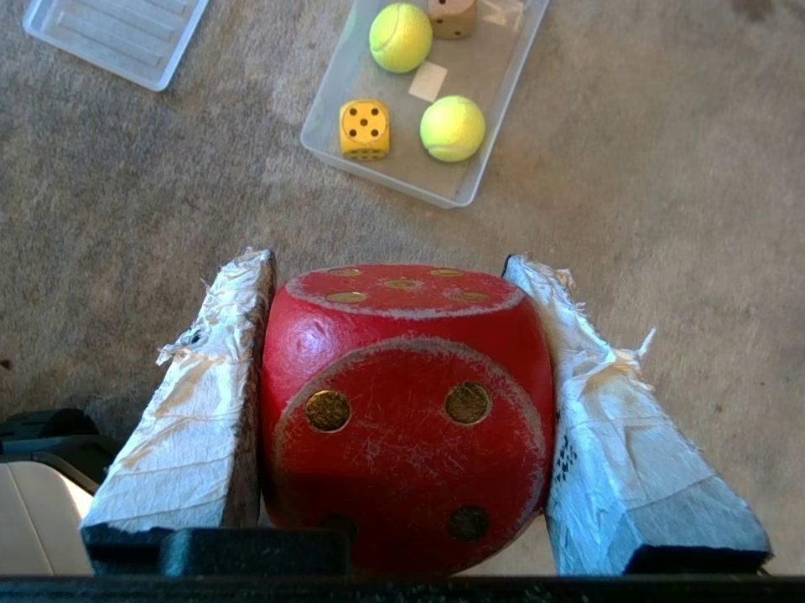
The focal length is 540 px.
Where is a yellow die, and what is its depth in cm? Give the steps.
Location: (363, 114)
Endpoints: (340, 130), (389, 130)
Size in pixels = 389 − 340 = 49 px
Actual size ≈ 5.1 cm
Depth = focal length × actual size ÷ size in pixels = 540 × 5.1 ÷ 49 = 56.2 cm
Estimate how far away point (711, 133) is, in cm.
59.3
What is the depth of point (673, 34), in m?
0.597
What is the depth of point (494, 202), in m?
0.600
